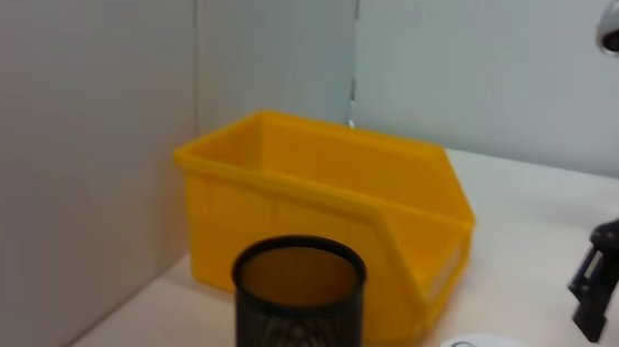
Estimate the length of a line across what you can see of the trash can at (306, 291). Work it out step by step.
True size ≈ 7.2 cm
Edge pixels: (236, 291), (362, 291)
Apparent size = 362 - 236 = 126 px
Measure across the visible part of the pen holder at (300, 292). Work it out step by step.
True size ≈ 7.5 cm
Edge pixels: (235, 291), (364, 291)
Apparent size = 364 - 235 = 129 px
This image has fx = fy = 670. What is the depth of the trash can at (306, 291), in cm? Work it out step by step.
Depth = focal length · true size / apparent size = 670 · 7.2 / 126 = 38.3 cm
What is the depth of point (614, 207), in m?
0.757
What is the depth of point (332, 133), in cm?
62.0
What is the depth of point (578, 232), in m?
0.699
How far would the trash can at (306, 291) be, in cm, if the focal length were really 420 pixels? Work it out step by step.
Depth = focal length · true size / apparent size = 420 · 7.2 / 126 = 24.0 cm
